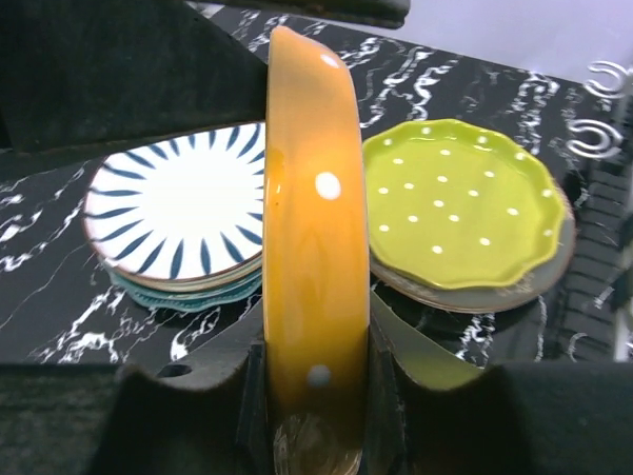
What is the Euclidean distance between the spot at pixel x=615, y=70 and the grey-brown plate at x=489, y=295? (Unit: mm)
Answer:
roughly 285 millimeters
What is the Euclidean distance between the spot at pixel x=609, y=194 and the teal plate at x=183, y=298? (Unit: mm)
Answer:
roughly 431 millimeters
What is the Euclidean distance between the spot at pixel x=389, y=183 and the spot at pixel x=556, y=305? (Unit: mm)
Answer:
roughly 183 millimeters
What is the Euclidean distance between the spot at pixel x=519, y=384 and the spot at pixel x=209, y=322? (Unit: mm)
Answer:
roughly 345 millimeters
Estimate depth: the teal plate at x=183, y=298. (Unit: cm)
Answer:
Estimated at 33.8 centimeters.
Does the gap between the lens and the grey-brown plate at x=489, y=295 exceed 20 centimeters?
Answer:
Yes
